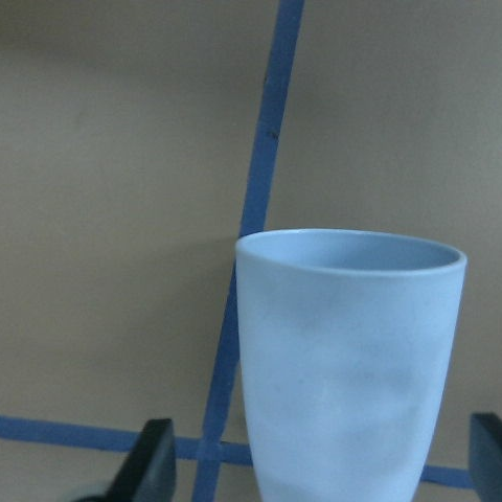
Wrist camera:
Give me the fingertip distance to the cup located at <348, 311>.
1.7in.

